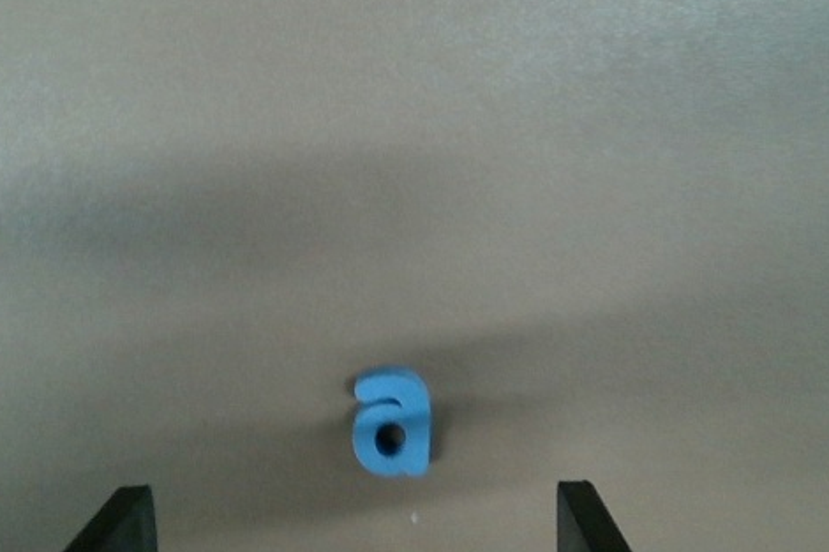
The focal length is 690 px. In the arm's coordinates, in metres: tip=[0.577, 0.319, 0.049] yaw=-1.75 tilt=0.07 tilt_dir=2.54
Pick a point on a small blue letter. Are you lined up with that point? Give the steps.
Small blue letter: at (392, 422)
Going straight down, the gripper lands at: (369, 413)
Error right in the image ≈ 0.007 m
Error up in the image ≈ -0.003 m
Image right, in the arm's axes = (cos(yaw), sin(yaw)) = (cos(-1.75), sin(-1.75)) = (-0.178, -0.984)
Image up, in the arm's axes = (-sin(yaw), cos(yaw)) = (0.984, -0.178)
Move = error right · image right + error up · image up = 0.007 · (-0.178, -0.984) + (-0.003) · (0.984, -0.178) = (-0.004, -0.006) m
Target = tip + move = (0.577, 0.319) + (-0.004, -0.006) = (0.573, 0.313) m
Distance to move = √((-0.004)² + (-0.006)²) = 0.007 m
Lined up (within 0.02 m)? 0.007 < 0.02, so yes
